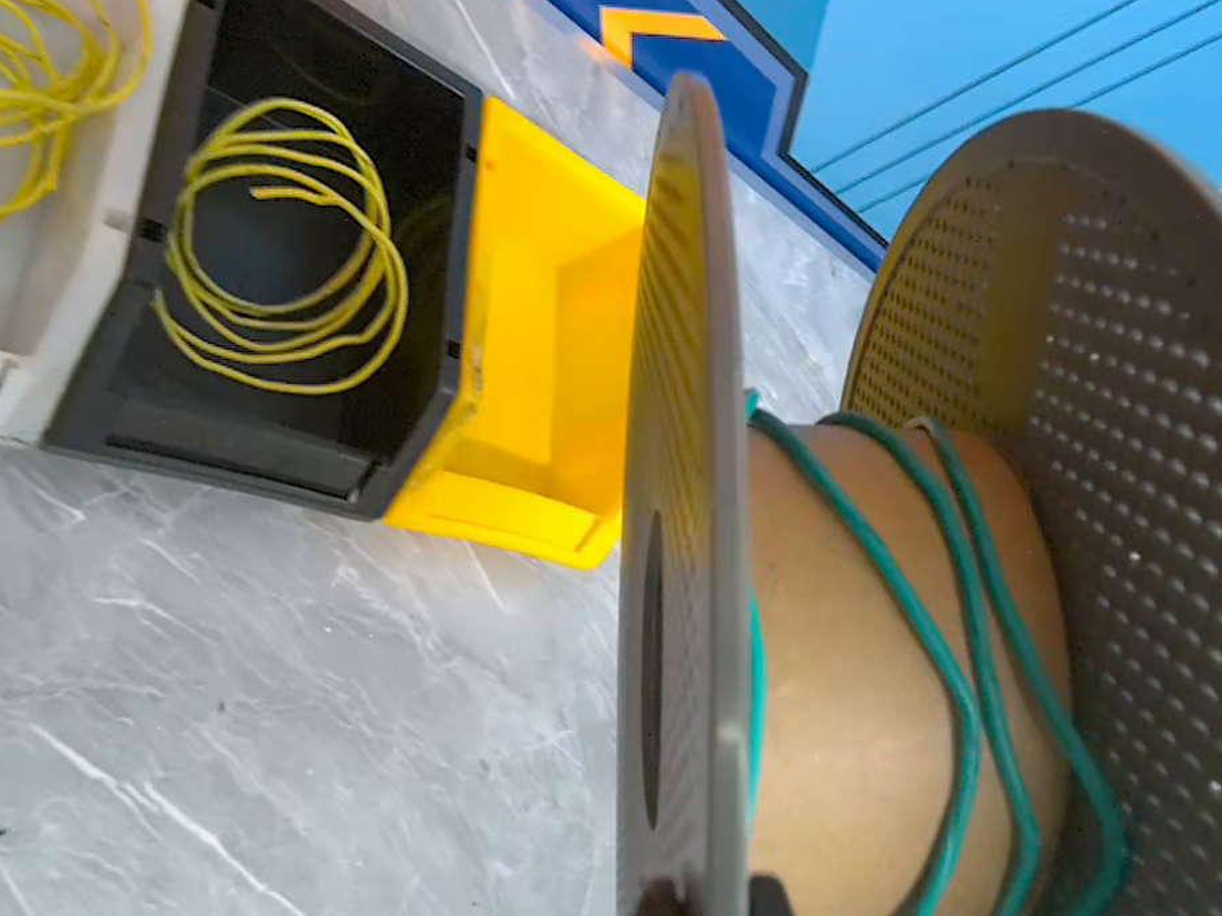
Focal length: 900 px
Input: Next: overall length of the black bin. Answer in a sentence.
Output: At full length, the black bin measures close to 0.184 meters.
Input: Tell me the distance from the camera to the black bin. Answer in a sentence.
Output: The picture puts the black bin at a depth of 0.367 meters.
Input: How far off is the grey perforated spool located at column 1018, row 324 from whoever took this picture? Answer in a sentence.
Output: The camera is separated from the grey perforated spool located at column 1018, row 324 by 0.148 meters.
